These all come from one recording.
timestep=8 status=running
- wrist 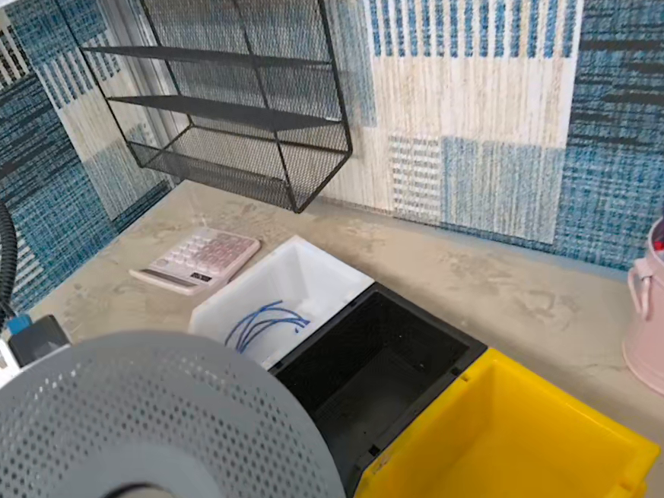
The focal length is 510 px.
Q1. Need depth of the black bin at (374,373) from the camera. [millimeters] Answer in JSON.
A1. {"estimate_mm": 512}

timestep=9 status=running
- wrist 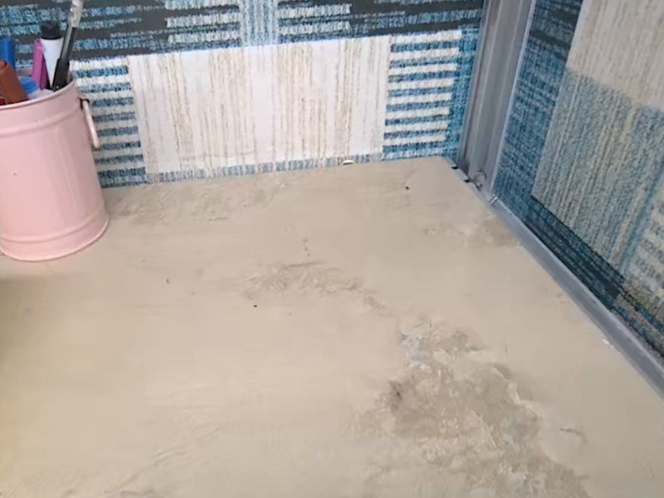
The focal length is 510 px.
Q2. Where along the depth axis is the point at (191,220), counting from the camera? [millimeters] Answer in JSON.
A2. {"estimate_mm": 442}

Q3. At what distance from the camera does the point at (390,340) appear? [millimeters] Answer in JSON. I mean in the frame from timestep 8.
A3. {"estimate_mm": 520}

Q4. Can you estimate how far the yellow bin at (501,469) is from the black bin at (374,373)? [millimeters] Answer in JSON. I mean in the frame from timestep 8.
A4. {"estimate_mm": 137}

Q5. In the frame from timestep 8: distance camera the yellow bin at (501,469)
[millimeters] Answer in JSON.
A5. {"estimate_mm": 425}

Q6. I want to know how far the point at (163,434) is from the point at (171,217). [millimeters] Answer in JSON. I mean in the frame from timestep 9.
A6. {"estimate_mm": 225}

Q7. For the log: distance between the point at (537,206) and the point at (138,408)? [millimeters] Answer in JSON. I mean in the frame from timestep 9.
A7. {"estimate_mm": 399}

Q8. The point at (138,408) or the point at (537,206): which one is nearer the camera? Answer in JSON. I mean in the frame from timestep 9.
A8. {"estimate": "point at (138,408)"}

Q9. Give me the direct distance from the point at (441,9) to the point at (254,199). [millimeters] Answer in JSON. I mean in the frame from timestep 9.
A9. {"estimate_mm": 247}

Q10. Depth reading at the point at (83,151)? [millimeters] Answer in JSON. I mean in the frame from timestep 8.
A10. {"estimate_mm": 802}

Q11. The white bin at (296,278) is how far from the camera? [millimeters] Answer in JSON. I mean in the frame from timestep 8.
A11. {"estimate_mm": 576}

